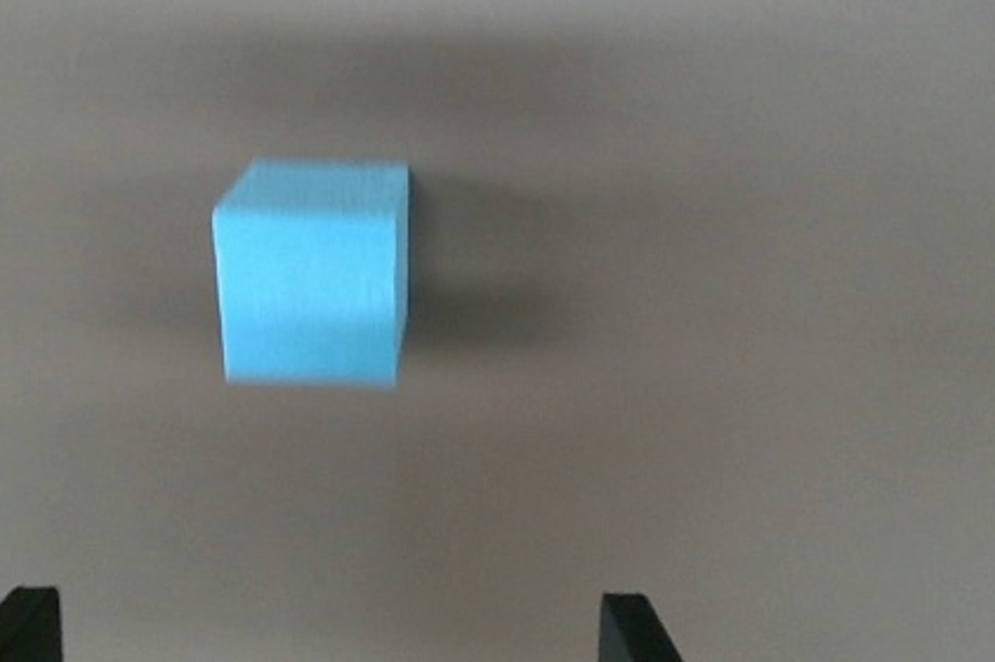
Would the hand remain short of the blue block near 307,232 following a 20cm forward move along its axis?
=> no
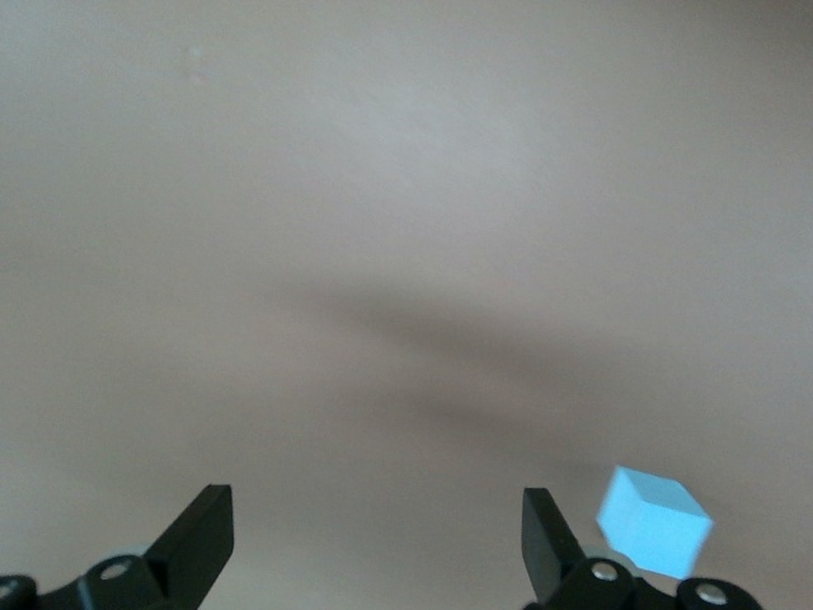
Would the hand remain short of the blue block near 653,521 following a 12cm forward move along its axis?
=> yes
